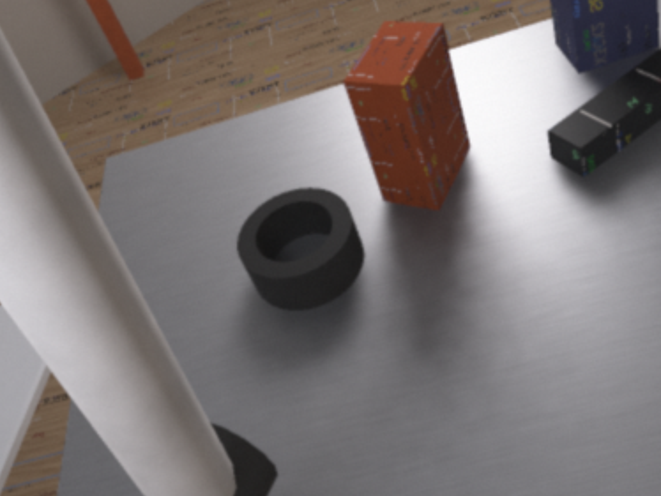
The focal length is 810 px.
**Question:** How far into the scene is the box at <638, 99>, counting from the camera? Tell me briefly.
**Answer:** 76.0 cm or so.

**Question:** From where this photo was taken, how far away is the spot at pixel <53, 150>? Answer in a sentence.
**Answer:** Its depth is about 25.4 cm.

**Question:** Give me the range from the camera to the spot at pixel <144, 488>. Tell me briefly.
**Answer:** Roughly 40.5 cm from the viewpoint.

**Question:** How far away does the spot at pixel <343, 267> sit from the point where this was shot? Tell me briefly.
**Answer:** Depth: 73.9 cm.

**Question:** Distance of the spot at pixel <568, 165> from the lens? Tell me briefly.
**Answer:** Close to 77.4 cm.

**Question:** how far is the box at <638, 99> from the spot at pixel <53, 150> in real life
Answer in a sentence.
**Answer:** My estimate is 64.1 cm.

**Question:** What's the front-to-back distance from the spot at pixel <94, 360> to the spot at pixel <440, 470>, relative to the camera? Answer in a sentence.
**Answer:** My estimate is 30.7 cm.

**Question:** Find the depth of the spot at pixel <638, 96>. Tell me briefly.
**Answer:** Around 76.3 cm.

